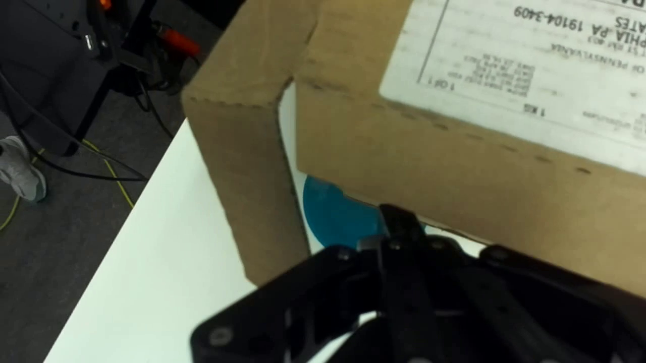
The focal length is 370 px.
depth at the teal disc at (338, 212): 0.296m
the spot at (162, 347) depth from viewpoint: 0.351m
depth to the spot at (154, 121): 1.304m
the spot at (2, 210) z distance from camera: 1.465m
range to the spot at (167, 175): 0.348m
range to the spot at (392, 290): 0.096m
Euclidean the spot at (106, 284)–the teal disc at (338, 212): 0.251m
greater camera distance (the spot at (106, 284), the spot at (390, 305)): the spot at (106, 284)
